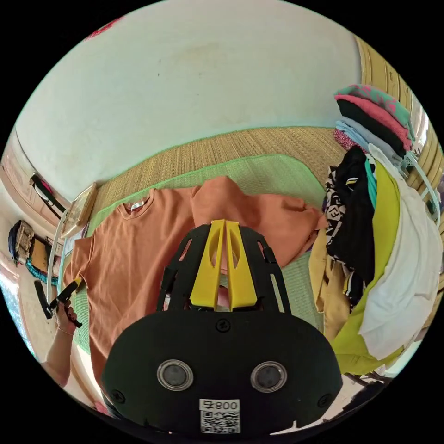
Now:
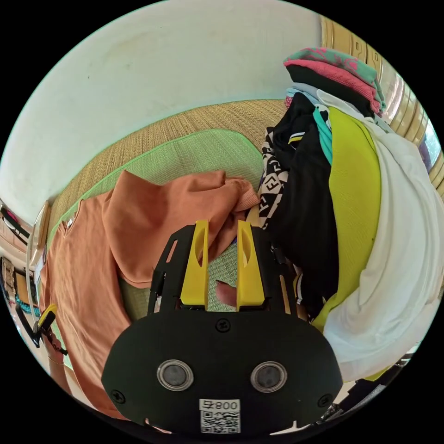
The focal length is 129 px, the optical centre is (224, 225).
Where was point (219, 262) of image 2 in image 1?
[293, 264]
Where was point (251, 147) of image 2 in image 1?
[312, 177]
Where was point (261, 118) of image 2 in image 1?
[316, 149]
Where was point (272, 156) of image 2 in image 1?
[334, 192]
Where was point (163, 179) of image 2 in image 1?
[245, 191]
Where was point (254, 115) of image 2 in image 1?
[310, 144]
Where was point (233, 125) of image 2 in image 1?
[295, 152]
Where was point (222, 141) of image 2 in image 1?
[289, 167]
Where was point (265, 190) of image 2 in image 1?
[330, 217]
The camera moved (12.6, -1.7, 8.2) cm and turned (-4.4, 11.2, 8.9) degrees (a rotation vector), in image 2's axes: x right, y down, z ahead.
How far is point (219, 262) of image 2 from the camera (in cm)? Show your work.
Same point in image 1: (293, 264)
Lens distortion: too large to triangulate
Depth by eye ≈ 22.1 cm
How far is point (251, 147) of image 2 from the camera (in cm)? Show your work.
Same point in image 1: (312, 177)
Lens distortion: too large to triangulate
Depth by eye ≈ 33.4 cm
